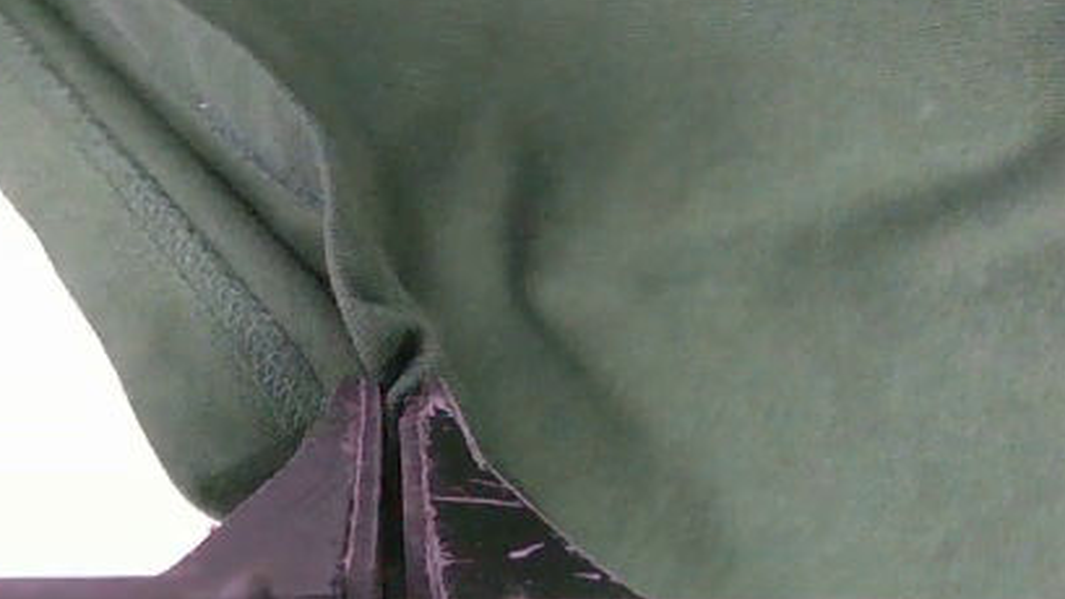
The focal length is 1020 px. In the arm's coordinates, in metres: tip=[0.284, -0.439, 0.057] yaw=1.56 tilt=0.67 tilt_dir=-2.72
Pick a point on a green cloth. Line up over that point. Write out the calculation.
Green cloth: at (693, 69)
Where the gripper would land: (436, 359)
Error right in the picture ≈ 0.037 m
Error up in the picture ≈ 0.047 m
Picture right, in the arm's axes = (cos(yaw), sin(yaw)) = (cos(1.56), sin(1.56)) = (0.011, 1.000)
Picture up, in the arm's axes = (-sin(yaw), cos(yaw)) = (-1.000, 0.011)
Move = error right * picture right + error up * picture up = 0.037 * (0.011, 1.000) + 0.047 * (-1.000, 0.011) = (-0.047, 0.038) m
New position = tip + move = (0.284, -0.439) + (-0.047, 0.038) = (0.237, -0.401) m
Distance to move = sqrt((-0.047)^2 + 0.038^2) = 0.060 m
Already lined up (within 0.02 m)? 0.060 >= 0.02, so no
